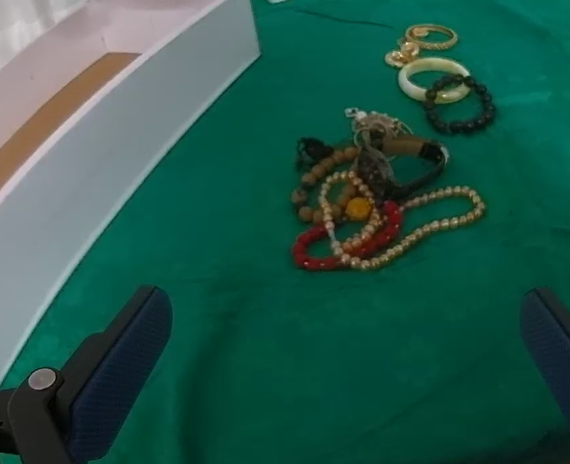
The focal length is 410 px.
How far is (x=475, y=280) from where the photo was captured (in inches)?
9.77

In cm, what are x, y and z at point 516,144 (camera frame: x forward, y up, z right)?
(31.4, 7.2, 20.1)

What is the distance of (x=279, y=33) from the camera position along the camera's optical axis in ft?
1.71

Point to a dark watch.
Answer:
(376, 167)

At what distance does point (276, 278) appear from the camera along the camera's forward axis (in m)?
0.28

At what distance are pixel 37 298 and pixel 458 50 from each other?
50.7 cm

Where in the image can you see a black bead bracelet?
[460, 113]

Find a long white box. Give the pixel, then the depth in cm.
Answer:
(80, 157), 29.4 cm

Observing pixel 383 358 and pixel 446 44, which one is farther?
pixel 446 44

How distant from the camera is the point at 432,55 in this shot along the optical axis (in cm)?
42.9

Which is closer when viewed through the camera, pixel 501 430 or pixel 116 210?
pixel 501 430

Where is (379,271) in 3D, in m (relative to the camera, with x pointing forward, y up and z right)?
(0.269, -0.027, 0.062)

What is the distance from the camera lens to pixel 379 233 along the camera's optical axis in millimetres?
286

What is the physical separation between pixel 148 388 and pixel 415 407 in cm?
16.3

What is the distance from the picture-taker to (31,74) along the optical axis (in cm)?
47.1

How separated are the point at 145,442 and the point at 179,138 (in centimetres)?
28.3

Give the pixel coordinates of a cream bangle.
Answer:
[432,77]

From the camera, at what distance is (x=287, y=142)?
1.218 feet

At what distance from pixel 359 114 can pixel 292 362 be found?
9.32 inches

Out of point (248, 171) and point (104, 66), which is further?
point (104, 66)

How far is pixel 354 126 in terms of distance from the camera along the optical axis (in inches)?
14.32
